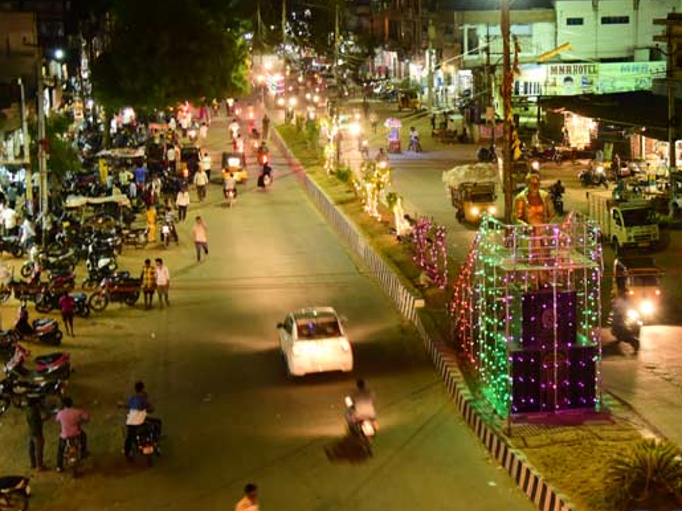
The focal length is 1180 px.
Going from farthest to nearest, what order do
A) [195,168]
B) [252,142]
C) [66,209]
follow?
1. [252,142]
2. [195,168]
3. [66,209]

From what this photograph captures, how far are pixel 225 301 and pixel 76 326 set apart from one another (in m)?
3.86

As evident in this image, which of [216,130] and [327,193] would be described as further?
[216,130]

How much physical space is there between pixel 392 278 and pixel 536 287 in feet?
36.4

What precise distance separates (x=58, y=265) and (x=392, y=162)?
2778 cm

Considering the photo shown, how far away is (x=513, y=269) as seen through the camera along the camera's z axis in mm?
19072

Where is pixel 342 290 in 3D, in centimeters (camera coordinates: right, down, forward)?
(4, 91, 3085)

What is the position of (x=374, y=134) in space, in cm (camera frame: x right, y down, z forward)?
(199, -725, 7079)

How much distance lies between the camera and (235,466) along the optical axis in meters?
18.5

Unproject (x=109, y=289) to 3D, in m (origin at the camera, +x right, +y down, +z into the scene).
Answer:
(-5.72, 0.83, 29.88)

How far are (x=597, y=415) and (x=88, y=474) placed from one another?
8251mm

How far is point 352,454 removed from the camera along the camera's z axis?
18874mm

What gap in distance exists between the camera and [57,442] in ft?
65.6

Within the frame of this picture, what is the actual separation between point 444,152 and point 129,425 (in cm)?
4420

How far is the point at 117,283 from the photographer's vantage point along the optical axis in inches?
1182

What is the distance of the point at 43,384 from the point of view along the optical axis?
71.0 feet

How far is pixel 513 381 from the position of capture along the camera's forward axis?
1920 centimetres

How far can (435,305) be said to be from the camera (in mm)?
27169

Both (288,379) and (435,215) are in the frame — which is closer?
(288,379)

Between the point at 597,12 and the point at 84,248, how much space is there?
136 ft

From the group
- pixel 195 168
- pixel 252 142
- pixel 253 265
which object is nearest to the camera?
pixel 253 265

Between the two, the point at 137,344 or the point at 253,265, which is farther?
the point at 253,265

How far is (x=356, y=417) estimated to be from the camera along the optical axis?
19336 millimetres
